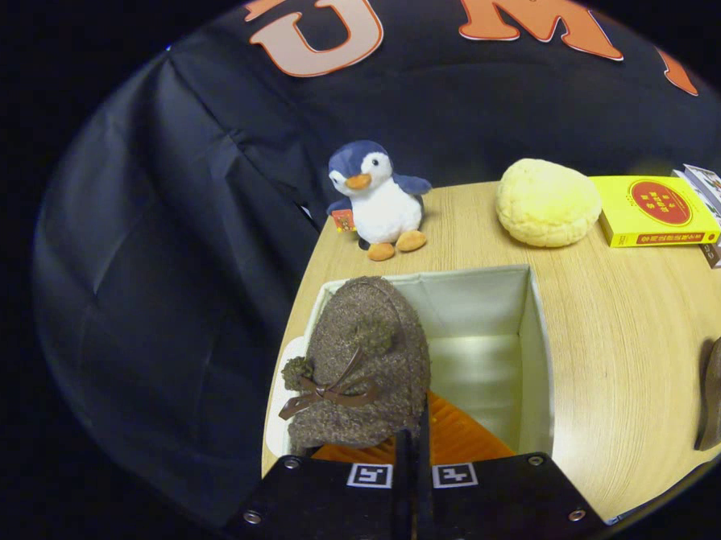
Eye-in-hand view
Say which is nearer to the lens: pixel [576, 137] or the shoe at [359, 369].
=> the shoe at [359, 369]
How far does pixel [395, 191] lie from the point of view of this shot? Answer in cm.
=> 41.2 cm
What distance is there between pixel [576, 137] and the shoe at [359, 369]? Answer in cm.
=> 64.4 cm
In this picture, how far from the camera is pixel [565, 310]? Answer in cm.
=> 27.2 cm
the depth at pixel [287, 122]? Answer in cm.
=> 63.4 cm
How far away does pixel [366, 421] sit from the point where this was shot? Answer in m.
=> 0.095 m
